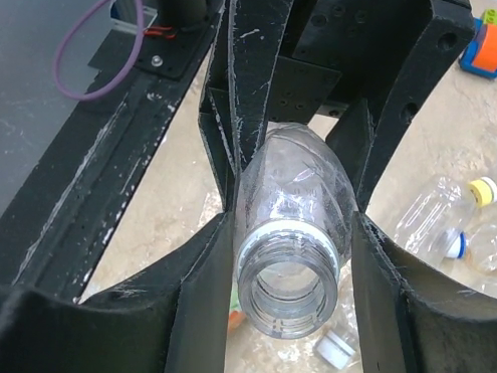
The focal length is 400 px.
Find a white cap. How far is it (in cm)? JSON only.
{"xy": [332, 348], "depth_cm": 35.7}
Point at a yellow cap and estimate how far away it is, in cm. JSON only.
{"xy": [484, 189], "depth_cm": 42.2}
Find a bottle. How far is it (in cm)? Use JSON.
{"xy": [294, 200], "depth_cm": 13.7}
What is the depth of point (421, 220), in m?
0.378
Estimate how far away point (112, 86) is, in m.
0.433
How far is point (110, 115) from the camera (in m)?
0.464
